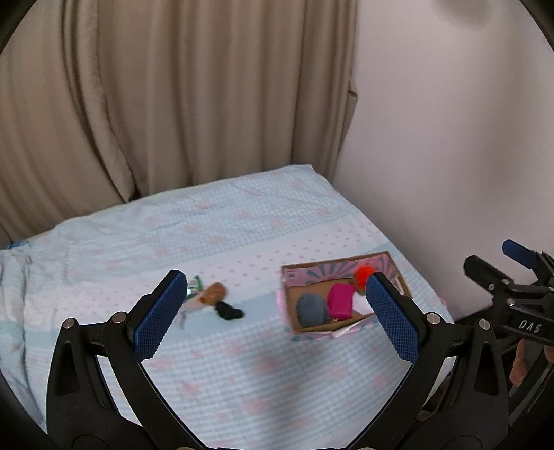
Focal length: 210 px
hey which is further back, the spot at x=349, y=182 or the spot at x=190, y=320 The spot at x=349, y=182 is deeper.
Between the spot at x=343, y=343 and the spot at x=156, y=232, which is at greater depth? The spot at x=156, y=232 is the more distant one.
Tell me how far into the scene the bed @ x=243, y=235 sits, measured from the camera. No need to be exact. 0.75 meters.
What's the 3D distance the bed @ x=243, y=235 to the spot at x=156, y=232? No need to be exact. About 0.34 meters.
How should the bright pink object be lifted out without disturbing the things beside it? Grip it gently from above and lift it straight up.
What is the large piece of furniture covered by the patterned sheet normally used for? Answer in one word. Sleeping
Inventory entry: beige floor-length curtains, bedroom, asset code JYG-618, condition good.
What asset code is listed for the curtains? The asset code listed for the curtains is JYG-618.
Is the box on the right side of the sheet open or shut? Open at the top
